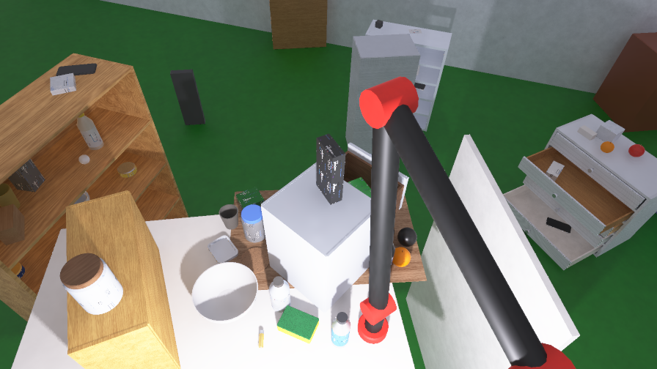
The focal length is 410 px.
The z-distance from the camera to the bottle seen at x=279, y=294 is 1.20 m.
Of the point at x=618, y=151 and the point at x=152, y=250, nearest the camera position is the point at x=152, y=250.
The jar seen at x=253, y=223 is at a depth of 1.36 m.
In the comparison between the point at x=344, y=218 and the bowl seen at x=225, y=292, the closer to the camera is the point at x=344, y=218.
